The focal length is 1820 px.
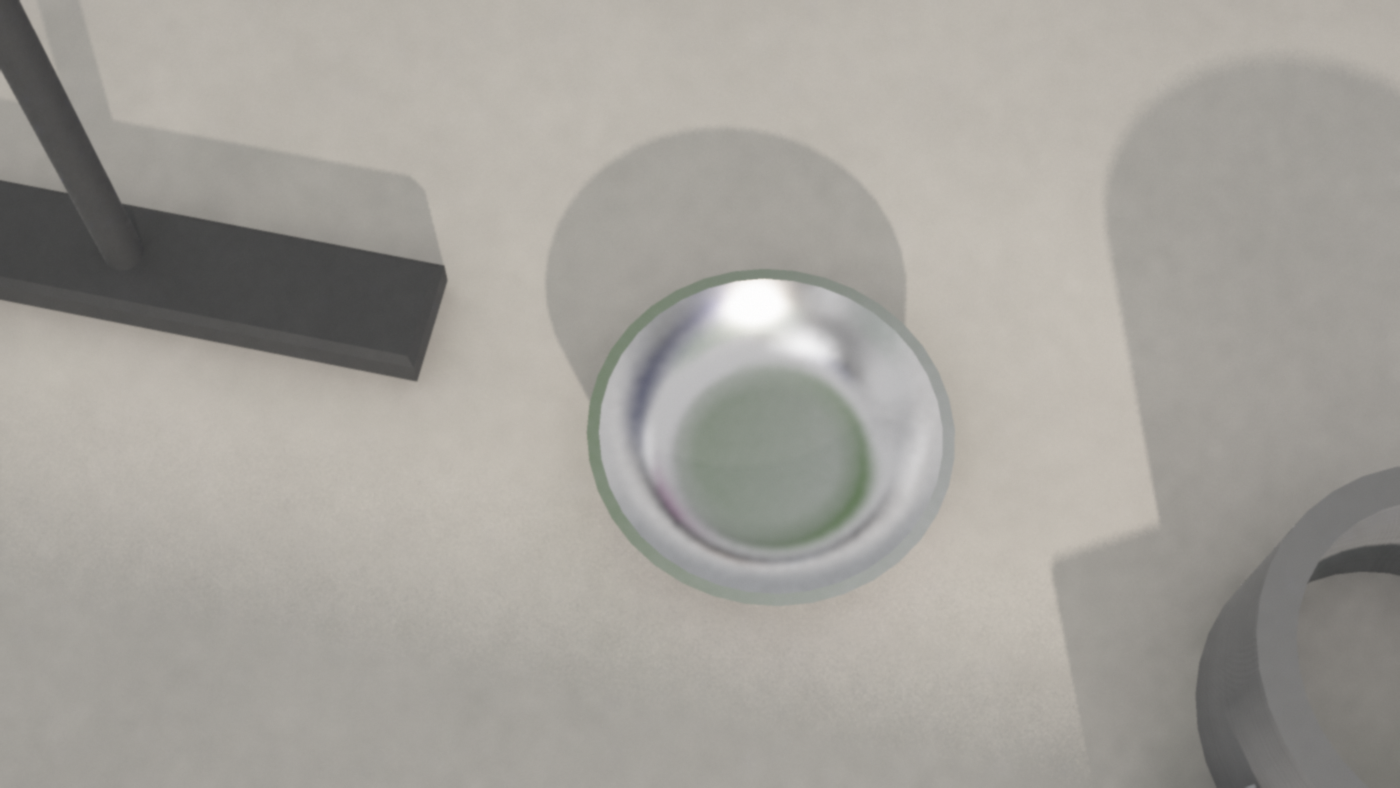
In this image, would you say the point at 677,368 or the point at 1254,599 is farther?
the point at 677,368

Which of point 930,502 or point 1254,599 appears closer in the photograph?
point 1254,599

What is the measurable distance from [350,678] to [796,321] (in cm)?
14.1

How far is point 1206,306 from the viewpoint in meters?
0.48

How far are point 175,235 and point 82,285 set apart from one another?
26 millimetres

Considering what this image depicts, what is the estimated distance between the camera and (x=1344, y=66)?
513 mm

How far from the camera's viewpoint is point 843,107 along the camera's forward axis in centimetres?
50.3

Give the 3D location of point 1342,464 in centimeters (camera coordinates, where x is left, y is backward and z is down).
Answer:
(-16.3, -46.0, 1.8)

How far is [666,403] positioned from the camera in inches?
17.99

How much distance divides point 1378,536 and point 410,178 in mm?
261

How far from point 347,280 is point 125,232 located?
55 millimetres

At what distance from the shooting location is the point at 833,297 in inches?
18.00

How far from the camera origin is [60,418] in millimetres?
457

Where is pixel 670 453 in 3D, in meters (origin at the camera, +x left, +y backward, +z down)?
(0.007, -0.452, 0.015)

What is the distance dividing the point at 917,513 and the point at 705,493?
0.173 ft

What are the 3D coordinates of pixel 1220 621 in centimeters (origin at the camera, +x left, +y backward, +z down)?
(-12.3, -43.0, 5.4)

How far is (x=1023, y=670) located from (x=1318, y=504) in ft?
0.26

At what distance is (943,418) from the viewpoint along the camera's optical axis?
44.2 centimetres

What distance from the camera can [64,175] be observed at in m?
0.42

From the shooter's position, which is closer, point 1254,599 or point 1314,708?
point 1254,599

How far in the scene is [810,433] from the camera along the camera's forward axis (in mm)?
456
